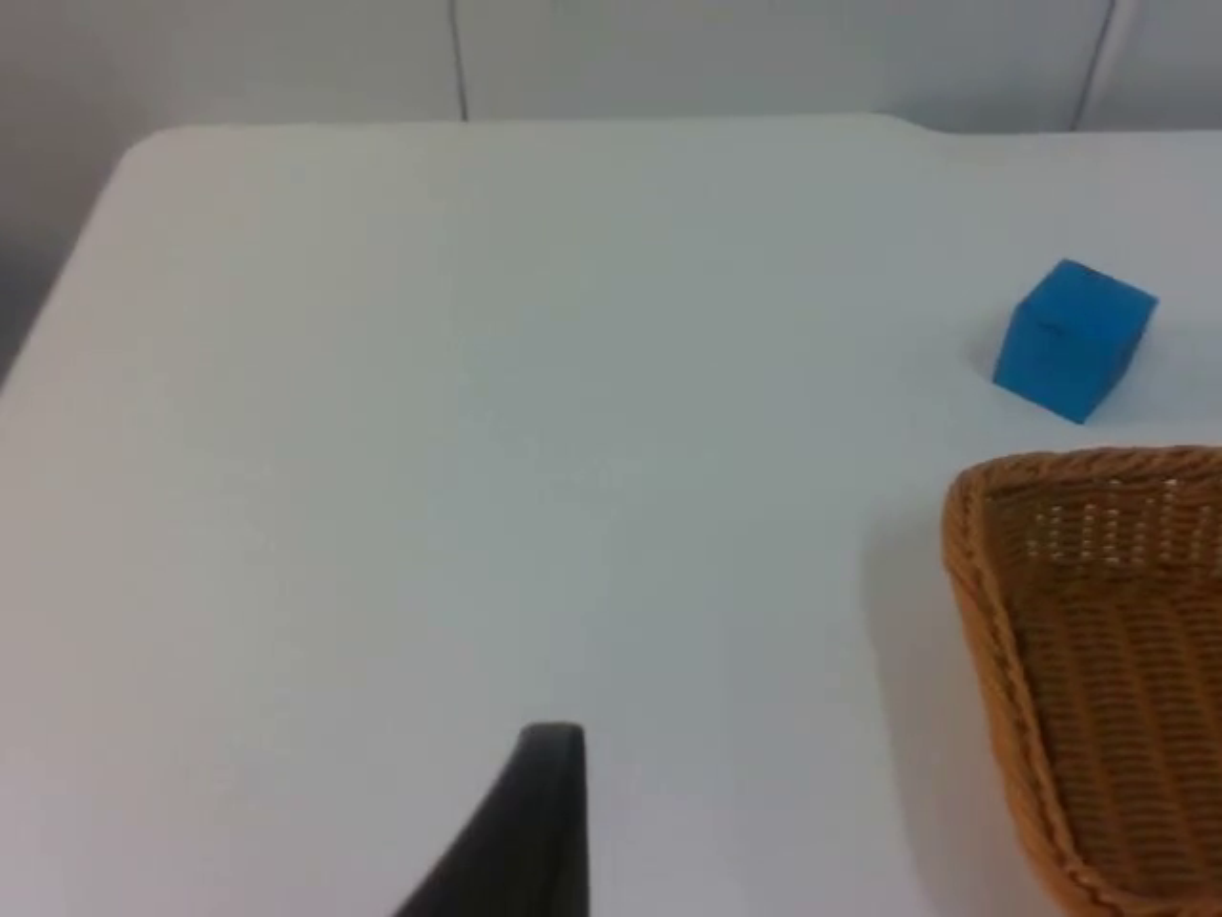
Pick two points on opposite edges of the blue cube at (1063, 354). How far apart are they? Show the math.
Actual size ≈ 6.7 cm
Edge pixels: (1040, 405), (1102, 273)
Size in the image = √((1102 − 1040)² + (405 − 273)²) = 146 px
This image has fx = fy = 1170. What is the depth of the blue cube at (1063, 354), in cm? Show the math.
Depth = focal length × actual size ÷ size in the image = 1170 × 6.7 ÷ 146 = 53.7 cm
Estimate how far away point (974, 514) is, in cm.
44.2
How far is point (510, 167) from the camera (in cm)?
72.5
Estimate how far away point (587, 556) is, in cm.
51.4
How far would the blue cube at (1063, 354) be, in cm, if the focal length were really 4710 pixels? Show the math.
Depth = focal length × actual size ÷ size in the image = 4710 × 6.7 ÷ 146 = 216.1 cm
